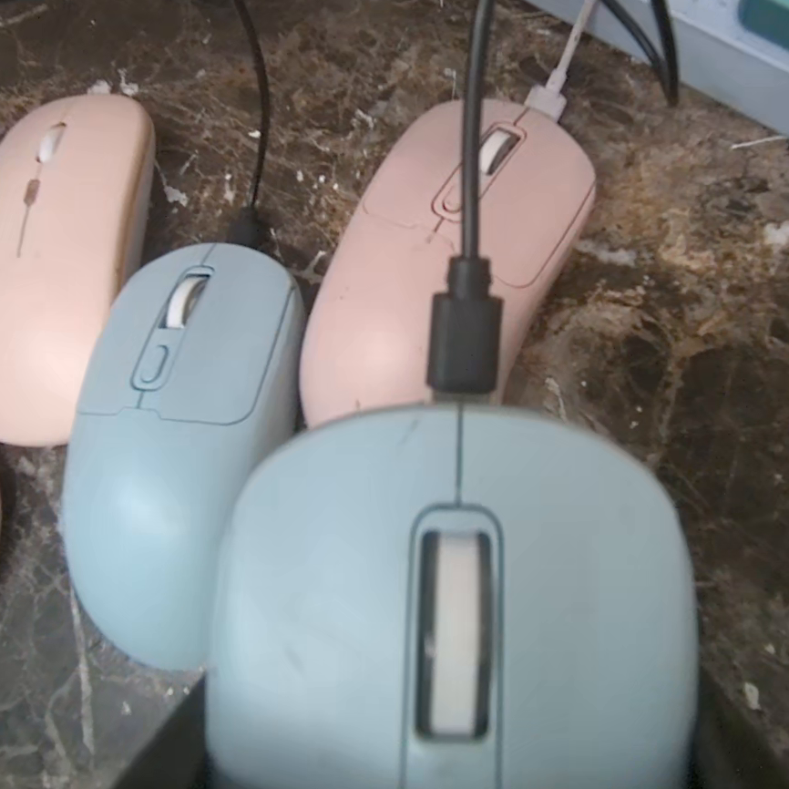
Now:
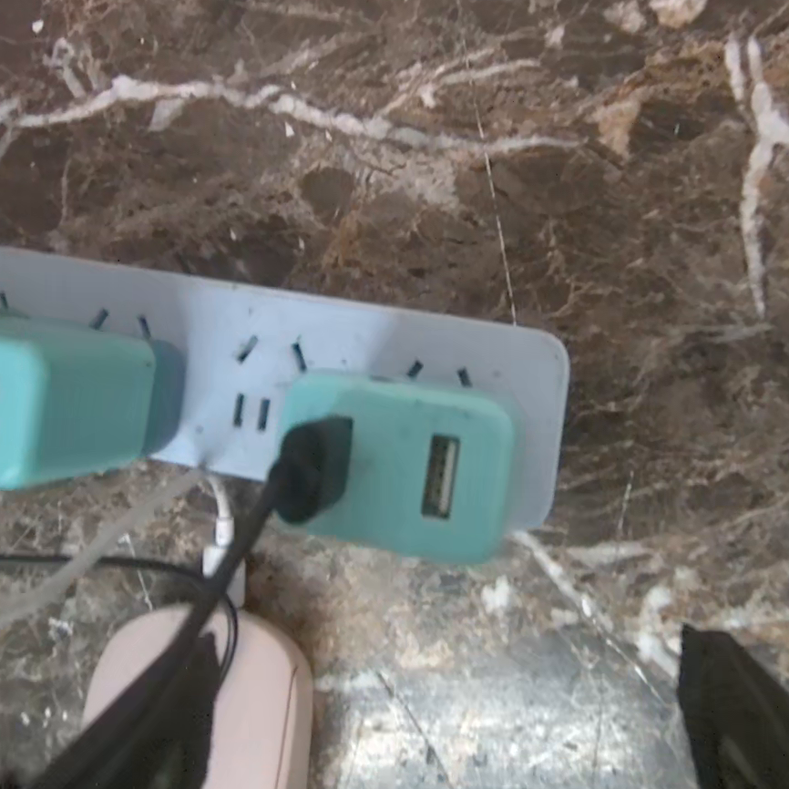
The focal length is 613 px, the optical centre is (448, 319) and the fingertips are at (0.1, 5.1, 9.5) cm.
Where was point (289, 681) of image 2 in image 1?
[584, 200]
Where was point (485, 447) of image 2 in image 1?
out of view
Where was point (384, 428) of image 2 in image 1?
out of view
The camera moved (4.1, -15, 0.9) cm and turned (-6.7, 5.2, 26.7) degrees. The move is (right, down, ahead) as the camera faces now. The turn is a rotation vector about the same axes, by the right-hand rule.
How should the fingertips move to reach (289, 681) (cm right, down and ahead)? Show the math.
Match in image 1: (584, 200)
Lens distortion: small
Corrected for the turn = (584, 200) rotated by (6.7, -5.2, -26.7) degrees = (446, 90)
Shift in y = 90 - 681 = -591 px
Pixels from centre = 90 - 319 = -229 px
Depth = (focal length * move down - pixels from centre * move ahead) / shift = (613 * (-15) - (-229) * 0.9) / (-591) = (-9195 - (-206.1)) / (-591) = -8988.9 / (-591) = 15.2 cm
Right of the camera ~ -4.0 cm
Down from the camera ~ 8.4 cm
Offset = (right, down, depth) - fingertips = (-4.0, 8.4, 15.2) - (0.1, 5.1, 9.5) = (-4.1, 3.3, 5.7) cm
If I closed now, would that point be between the fingertips? no
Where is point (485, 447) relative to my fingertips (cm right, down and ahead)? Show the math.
Match in image 1: out of view, so can't triangulate
Depth ~ 9.9 cm
Right of the camera ~ 0.6 cm
Down from the camera ~ 1.9 cm
Offset = (right, down, depth) - fingertips = (0.6, 1.9, 9.9) - (0.1, 5.1, 9.5) = (0.5, -3.2, 0.4) cm
If I closed now, would that point be between the fingertips? no
